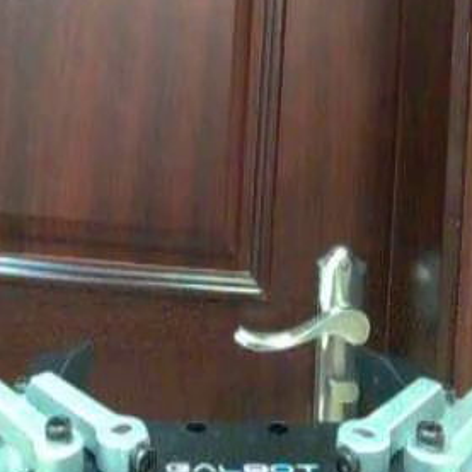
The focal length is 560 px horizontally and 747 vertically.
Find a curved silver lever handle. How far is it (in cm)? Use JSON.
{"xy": [346, 322], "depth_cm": 49.9}
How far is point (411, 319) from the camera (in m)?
0.475
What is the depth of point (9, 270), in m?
0.495
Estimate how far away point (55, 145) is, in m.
0.511
